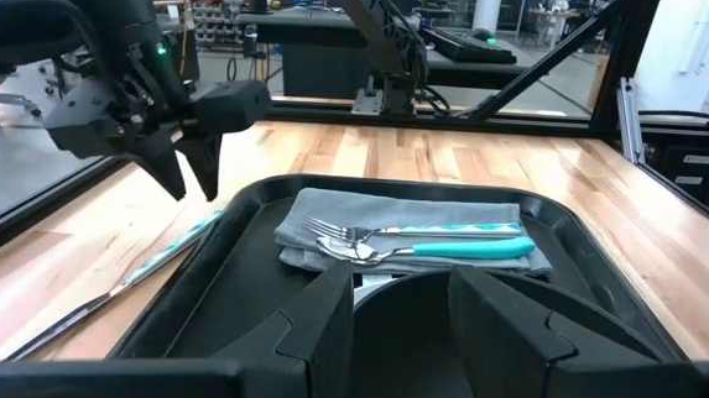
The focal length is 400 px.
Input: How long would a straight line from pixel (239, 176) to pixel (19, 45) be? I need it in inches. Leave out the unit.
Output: 11.4
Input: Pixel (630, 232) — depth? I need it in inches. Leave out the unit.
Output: 17.6
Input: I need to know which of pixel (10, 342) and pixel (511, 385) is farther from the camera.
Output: pixel (10, 342)
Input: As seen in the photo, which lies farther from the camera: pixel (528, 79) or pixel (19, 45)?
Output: pixel (528, 79)
